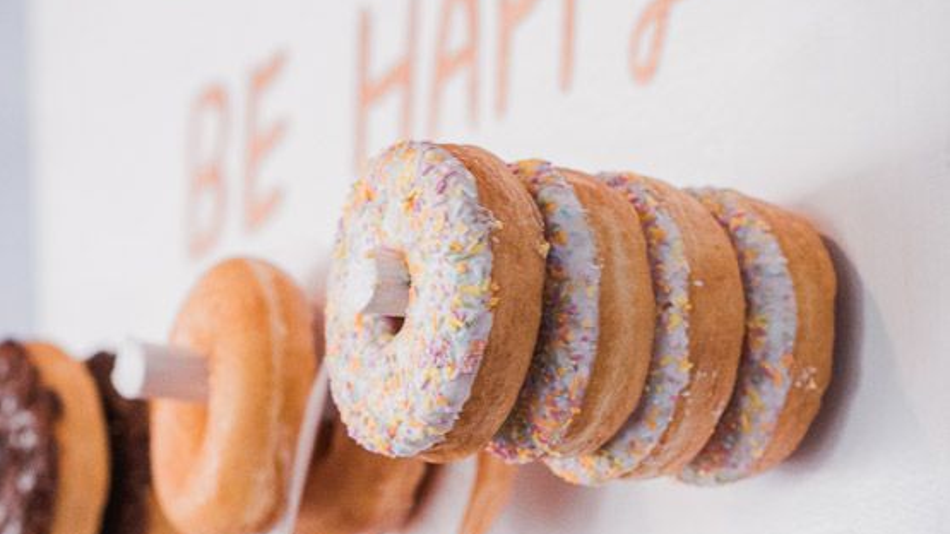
Depth of the glazed ring doughnut at <447, 300> from the viewer?
(1) 0.60 m
(2) 0.17 m
(3) 0.40 m
(4) 0.26 m
Answer: (1)
So how far away from us is the row of doughnuts at <575, 320> in this picture?
(1) 1.62 m
(2) 2.64 m
(3) 0.99 m
(4) 0.61 m
Answer: (4)
Please tell me whether point <593, 142> or point <748, 439> is farther from the camera.
(1) point <748, 439>
(2) point <593, 142>
Answer: (2)
Does point <461, 231> lie farther from the camera than the wooden dowel peg at <160, 372>?
(1) Yes
(2) No
Answer: (2)
What's the distance to point <611, 127> from the camera position?
(1) 0.76 m
(2) 1.28 m
Answer: (1)
Determine the distance from the wooden dowel peg at <160, 372> to the row of doughnuts at <575, 320>.
(1) 0.17 m
(2) 0.08 m
(3) 0.11 m
(4) 0.26 m
Answer: (1)
